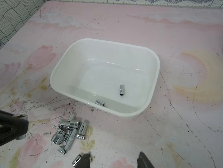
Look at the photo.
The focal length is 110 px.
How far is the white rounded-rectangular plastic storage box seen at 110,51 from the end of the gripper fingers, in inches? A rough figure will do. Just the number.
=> 11
